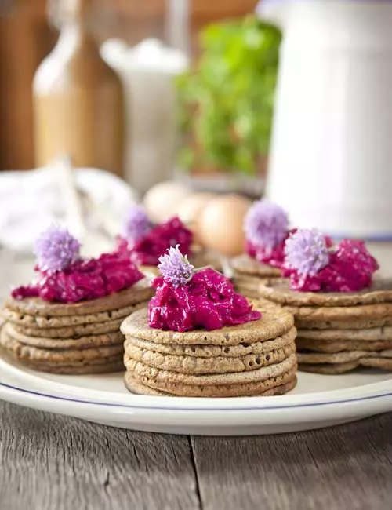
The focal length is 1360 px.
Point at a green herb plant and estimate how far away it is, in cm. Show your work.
Position in the image: (230, 96)
Endpoints: (214, 167), (248, 16)
Size in pixels = √((248 − 214)² + (167 − 16)²) = 155 px
True size ≈ 14.1 cm
Depth = focal length × true size / size in pixels = 1360 × 14.1 / 155 = 123.7 cm
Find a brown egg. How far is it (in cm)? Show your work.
Position in the image: (224, 224)
Endpoints: (220, 252), (229, 194)
Size in pixels = √((229 − 220)² + (252 − 194)²) = 59 px
True size ≈ 4.1 cm
Depth = focal length × true size / size in pixels = 1360 × 4.1 / 59 = 94.5 cm
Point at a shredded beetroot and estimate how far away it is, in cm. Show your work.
Position in the image: (84, 280)
Endpoints: (12, 294), (137, 269)
Size in pixels = √((137 − 12)² + (294 − 269)²) = 127 px
True size ≈ 6.6 cm
Depth = focal length × true size / size in pixels = 1360 × 6.6 / 127 = 70.7 cm
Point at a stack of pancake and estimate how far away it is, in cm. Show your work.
Position in the image: (212, 358)
Endpoints: (125, 361), (295, 353)
Size in pixels = √((295 − 125)² + (361 − 353)²) = 170 px
True size ≈ 8.0 cm
Depth = focal length × true size / size in pixels = 1360 × 8.0 / 170 = 64.0 cm
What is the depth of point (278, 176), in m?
1.025
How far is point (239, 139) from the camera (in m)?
1.246
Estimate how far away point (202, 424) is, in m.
0.602
